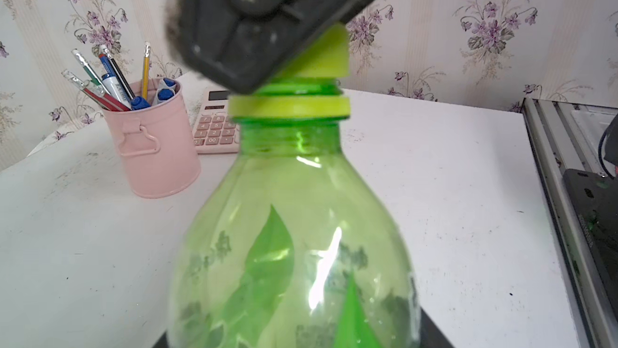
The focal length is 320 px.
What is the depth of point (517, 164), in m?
0.428
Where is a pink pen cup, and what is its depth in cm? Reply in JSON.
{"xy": [150, 134], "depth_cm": 35.5}
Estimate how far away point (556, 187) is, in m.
0.388
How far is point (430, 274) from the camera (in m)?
0.298
